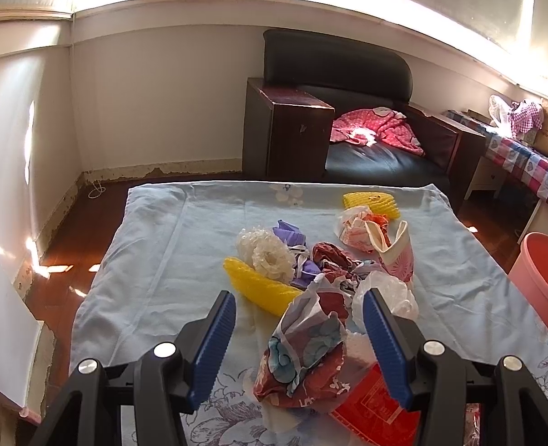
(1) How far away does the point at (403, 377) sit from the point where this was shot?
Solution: 0.064 m
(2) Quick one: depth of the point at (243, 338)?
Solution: 0.228 m
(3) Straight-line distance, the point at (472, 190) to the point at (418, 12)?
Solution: 1.234 m
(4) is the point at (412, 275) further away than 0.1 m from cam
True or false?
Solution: true
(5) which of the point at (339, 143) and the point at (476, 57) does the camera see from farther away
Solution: the point at (476, 57)
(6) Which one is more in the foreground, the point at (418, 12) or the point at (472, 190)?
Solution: the point at (418, 12)
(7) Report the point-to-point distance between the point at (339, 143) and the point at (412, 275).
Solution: 0.812 m
